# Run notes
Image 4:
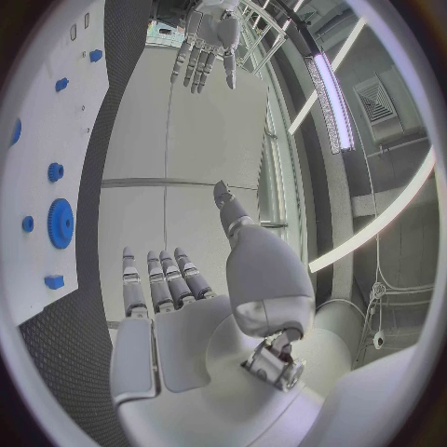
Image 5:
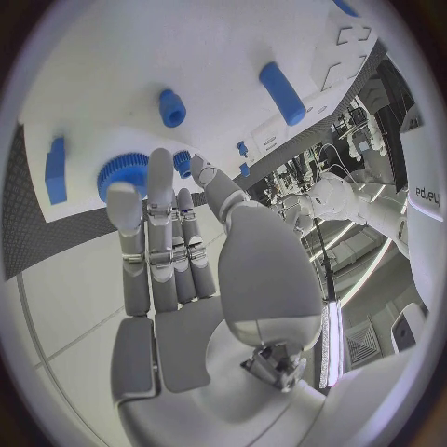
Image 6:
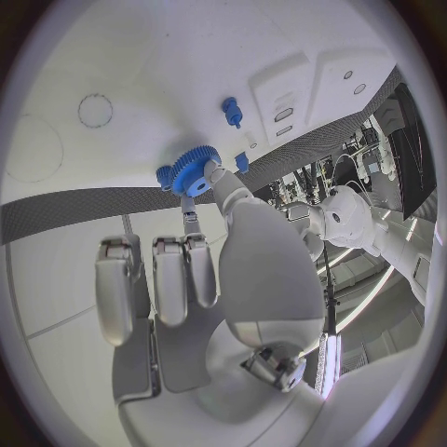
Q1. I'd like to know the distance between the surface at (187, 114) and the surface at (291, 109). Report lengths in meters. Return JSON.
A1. {"result_m": 0.12}

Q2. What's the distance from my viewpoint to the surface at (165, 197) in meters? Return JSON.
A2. {"result_m": 0.25}

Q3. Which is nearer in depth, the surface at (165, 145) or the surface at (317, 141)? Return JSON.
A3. {"result": "surface at (165, 145)"}

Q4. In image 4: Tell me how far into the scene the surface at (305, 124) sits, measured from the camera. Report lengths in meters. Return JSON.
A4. {"result_m": 1.72}

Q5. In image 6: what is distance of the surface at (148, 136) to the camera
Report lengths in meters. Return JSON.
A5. {"result_m": 0.09}

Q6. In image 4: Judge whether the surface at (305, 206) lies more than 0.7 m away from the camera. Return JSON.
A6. {"result": true}

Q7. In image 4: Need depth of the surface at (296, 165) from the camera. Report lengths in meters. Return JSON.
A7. {"result_m": 1.72}

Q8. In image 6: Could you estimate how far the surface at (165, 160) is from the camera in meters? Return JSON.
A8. {"result_m": 0.13}

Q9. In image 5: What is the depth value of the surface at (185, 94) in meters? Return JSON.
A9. {"result_m": 0.06}

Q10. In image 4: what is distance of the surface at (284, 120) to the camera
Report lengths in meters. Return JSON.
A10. {"result_m": 1.80}

